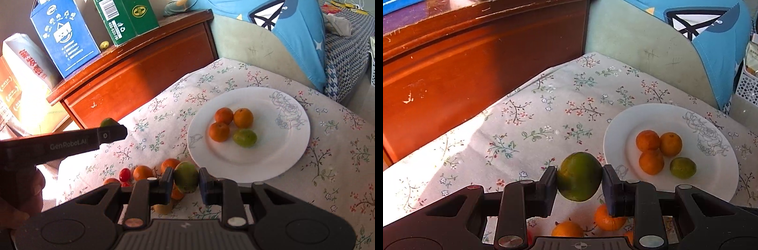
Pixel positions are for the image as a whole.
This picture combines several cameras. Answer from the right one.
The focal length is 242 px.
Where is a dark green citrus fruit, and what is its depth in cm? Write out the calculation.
Position in the image: (579, 176)
Edges: (568, 199), (590, 154)
Apparent size = sqrt((590 - 568)^2 + (199 - 154)^2) = 50 px
Actual size ≈ 3.2 cm
Distance from the camera = focal length * actual size / apparent size = 242 * 3.2 / 50 = 15.5 cm
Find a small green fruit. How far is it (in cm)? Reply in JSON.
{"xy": [682, 168], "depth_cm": 27.8}
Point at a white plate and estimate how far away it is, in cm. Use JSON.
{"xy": [720, 181], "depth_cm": 28.2}
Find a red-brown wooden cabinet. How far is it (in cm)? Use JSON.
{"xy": [458, 58], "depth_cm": 29.1}
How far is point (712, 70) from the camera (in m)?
0.380
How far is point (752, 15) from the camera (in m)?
1.356
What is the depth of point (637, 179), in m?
0.282
